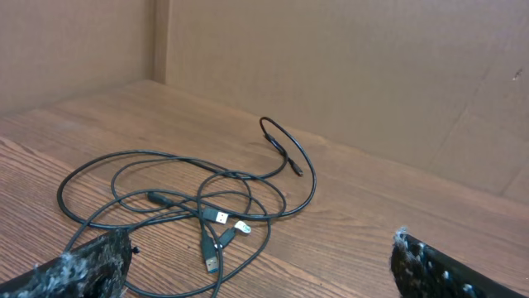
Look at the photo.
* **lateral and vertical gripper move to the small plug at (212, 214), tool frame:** Left 65 mm / down 146 mm
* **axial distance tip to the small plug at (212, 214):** 191 mm
